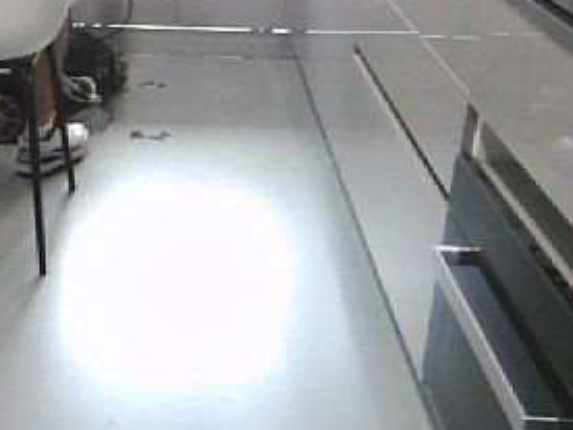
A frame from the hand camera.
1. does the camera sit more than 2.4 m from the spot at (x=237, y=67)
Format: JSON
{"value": true}
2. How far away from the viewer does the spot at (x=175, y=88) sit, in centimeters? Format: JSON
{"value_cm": 353.2}
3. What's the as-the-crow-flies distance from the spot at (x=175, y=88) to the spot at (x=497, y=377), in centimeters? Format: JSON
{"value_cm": 245.8}
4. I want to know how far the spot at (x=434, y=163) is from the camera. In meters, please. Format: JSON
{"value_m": 1.686}
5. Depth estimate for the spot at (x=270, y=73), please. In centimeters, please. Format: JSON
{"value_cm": 377.5}
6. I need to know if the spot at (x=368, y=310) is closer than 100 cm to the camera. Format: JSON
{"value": false}
